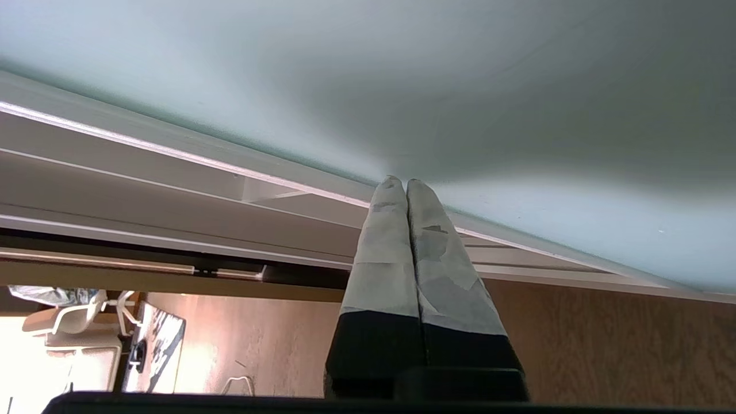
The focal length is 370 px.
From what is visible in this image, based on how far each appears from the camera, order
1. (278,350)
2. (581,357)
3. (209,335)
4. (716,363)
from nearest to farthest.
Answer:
(716,363) → (581,357) → (278,350) → (209,335)

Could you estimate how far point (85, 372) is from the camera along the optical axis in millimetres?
3129

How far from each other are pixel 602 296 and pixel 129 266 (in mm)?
1041

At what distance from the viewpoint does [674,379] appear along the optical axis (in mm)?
633

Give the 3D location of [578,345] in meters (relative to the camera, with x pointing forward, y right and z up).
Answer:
(0.752, 0.429, -0.278)

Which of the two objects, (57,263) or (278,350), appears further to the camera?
(278,350)

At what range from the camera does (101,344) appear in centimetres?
312.1

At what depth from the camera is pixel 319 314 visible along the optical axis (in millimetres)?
1425

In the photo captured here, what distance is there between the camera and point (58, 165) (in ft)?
2.208

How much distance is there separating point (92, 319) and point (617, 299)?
3.708m

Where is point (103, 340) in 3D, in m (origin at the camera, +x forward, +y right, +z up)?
(3.142, -2.277, -1.118)

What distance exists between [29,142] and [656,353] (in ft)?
3.814

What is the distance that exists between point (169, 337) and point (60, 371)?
4.212 ft

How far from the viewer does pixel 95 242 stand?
84.2 cm

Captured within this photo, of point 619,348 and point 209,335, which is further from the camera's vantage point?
point 209,335

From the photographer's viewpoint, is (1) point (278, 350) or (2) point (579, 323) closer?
(2) point (579, 323)

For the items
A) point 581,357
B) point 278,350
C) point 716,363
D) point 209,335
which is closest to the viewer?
point 716,363

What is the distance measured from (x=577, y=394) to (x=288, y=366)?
44.26 inches

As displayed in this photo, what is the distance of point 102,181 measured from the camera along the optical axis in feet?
2.337

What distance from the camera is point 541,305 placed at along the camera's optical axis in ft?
2.700

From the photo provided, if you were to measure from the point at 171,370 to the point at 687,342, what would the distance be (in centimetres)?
283.8

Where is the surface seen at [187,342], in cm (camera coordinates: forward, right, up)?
(246.4, -121.4, -88.5)

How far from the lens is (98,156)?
0.692 m
